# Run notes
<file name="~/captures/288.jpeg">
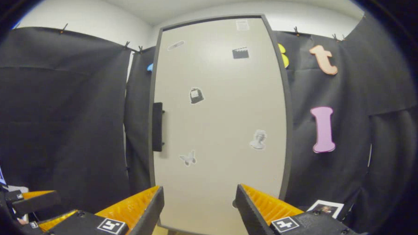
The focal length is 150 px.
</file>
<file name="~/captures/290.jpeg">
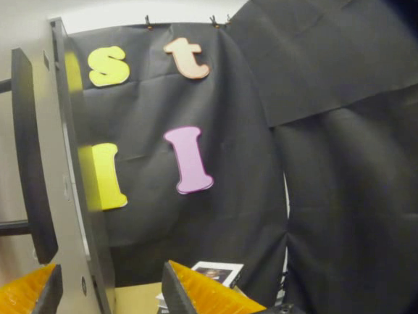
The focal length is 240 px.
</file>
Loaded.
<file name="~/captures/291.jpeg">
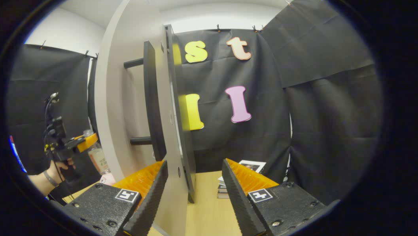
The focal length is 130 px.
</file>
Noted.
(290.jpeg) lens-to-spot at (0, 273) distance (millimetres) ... 67
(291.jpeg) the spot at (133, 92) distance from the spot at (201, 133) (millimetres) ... 707
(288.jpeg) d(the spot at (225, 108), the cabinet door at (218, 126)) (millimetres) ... 50
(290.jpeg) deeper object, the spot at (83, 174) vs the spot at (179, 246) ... spot at (179, 246)
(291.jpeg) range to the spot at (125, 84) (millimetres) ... 105
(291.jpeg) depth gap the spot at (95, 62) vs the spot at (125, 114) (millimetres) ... 659
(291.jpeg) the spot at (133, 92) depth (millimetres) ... 124
